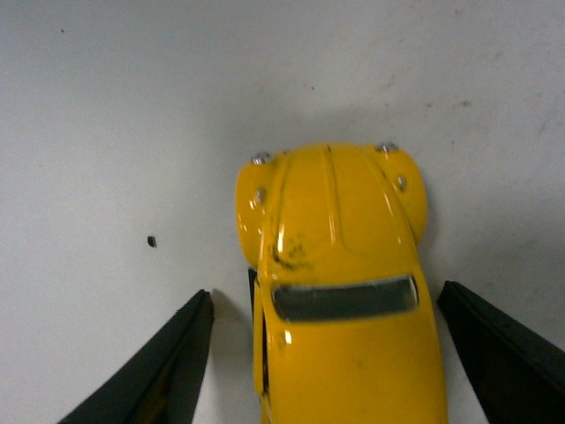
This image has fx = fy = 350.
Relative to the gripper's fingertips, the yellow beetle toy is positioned 0.2 inches to the right, 0.7 inches up and 0.6 inches back.
